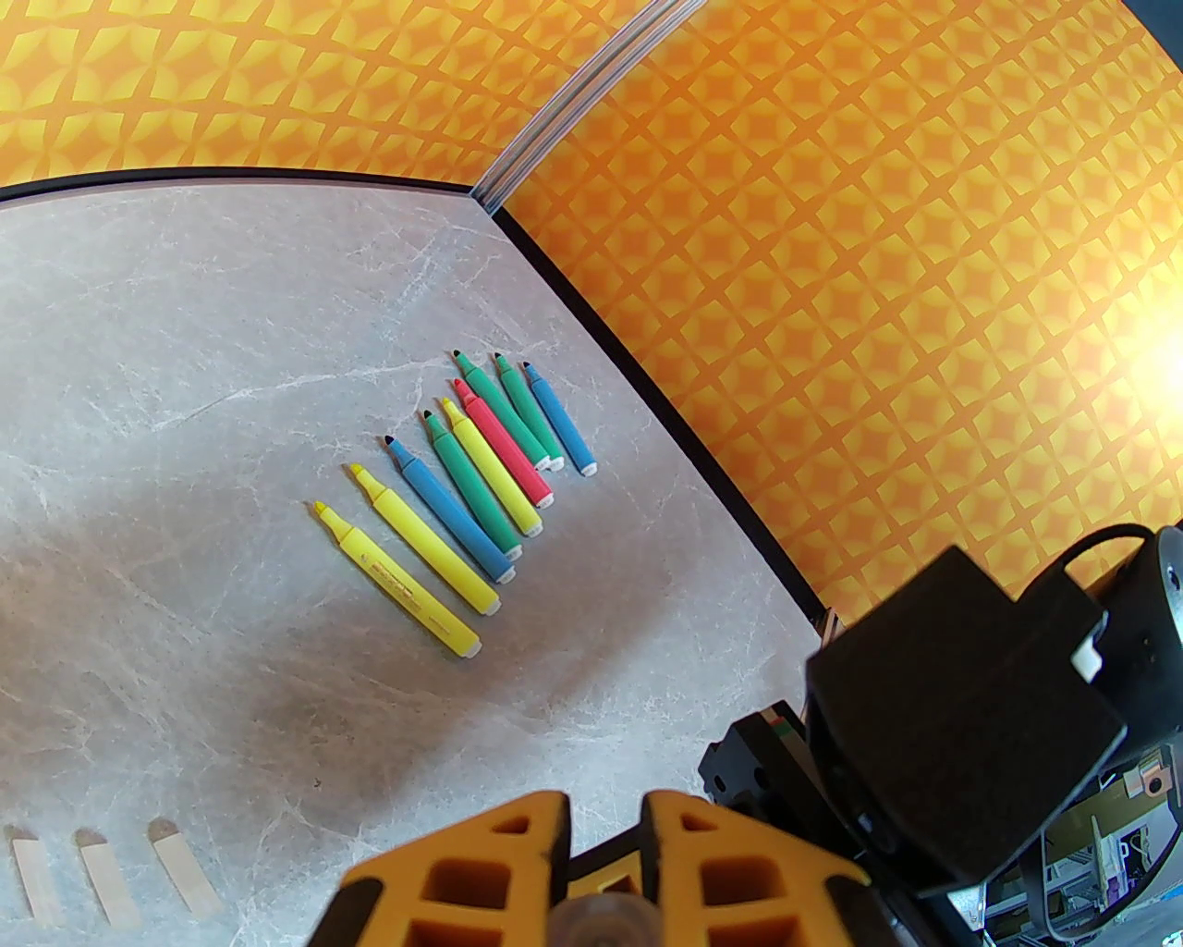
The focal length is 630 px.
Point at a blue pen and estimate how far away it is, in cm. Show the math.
Pixel: (412, 468)
Edge pixels: (385, 438), (509, 580)
Size in pixels = √((509 - 385)² + (580 - 438)²) = 189 px
True size ≈ 12.2 cm
Depth = focal length · true size / size in pixels = 630 · 12.2 / 189 = 40.7 cm
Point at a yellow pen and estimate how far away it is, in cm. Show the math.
Pixel: (432, 550)
Edge pixels: (349, 467), (495, 611)
Size in pixels = √((495 - 349)² + (611 - 467)²) = 205 px
True size ≈ 12.4 cm
Depth = focal length · true size / size in pixels = 630 · 12.4 / 205 = 38.1 cm
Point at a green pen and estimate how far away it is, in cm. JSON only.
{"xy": [515, 386], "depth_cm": 51.5}
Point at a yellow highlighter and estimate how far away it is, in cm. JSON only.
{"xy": [355, 544], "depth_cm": 32.3}
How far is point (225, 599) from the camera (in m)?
0.260
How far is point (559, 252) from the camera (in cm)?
78.4
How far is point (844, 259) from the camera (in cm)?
62.9
